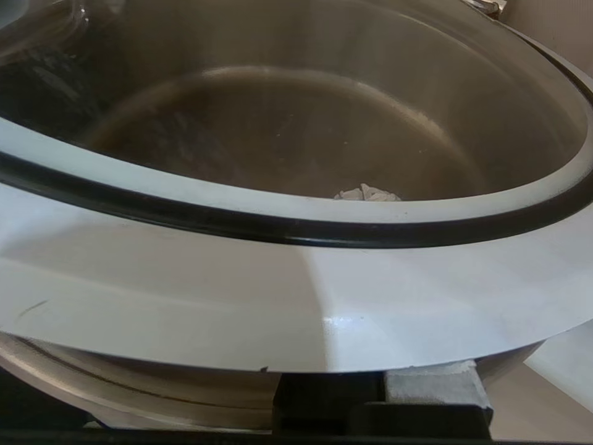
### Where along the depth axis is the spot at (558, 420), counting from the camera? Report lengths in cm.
22.1 centimetres.

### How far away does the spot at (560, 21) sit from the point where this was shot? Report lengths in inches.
11.1 inches.

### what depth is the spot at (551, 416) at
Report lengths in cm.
22.3 centimetres.

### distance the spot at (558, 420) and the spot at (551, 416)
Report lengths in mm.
4 millimetres.

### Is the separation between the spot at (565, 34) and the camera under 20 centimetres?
Nope.

